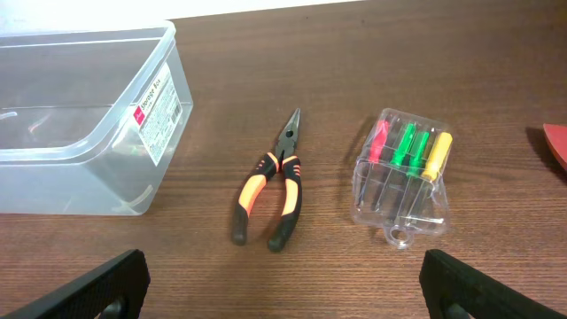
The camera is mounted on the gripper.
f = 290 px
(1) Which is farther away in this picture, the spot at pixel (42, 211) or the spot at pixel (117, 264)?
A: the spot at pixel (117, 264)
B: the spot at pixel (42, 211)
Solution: B
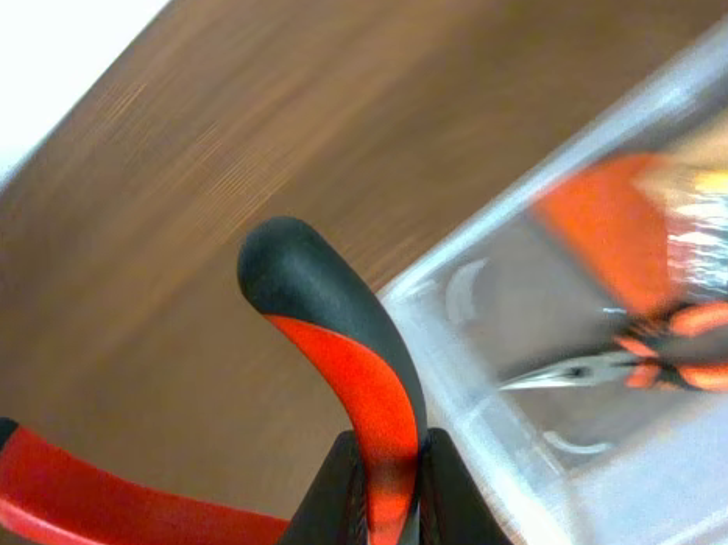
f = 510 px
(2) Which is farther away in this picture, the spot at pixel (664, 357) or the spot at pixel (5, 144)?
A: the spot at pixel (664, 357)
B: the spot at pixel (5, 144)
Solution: B
